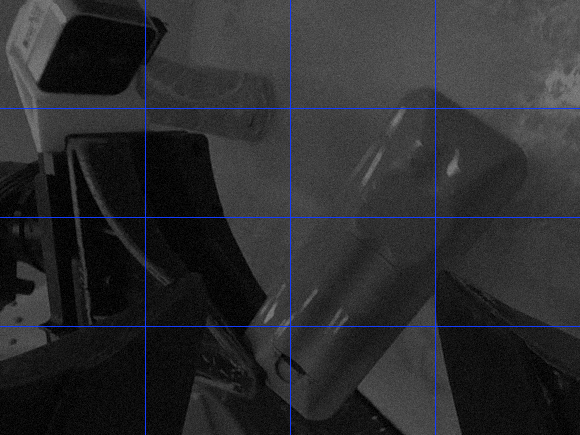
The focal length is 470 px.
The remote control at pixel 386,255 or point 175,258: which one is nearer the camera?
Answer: the remote control at pixel 386,255
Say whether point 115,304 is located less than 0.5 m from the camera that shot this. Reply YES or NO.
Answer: YES
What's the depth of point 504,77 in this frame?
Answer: about 0.234 m
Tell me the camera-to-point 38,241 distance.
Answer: about 0.233 m
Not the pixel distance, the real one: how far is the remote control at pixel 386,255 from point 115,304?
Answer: about 0.125 m
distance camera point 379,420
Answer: about 0.298 m
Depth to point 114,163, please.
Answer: about 0.196 m
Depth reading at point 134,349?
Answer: about 0.094 m
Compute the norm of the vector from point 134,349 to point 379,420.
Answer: about 0.246 m
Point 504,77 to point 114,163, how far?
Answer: about 0.191 m
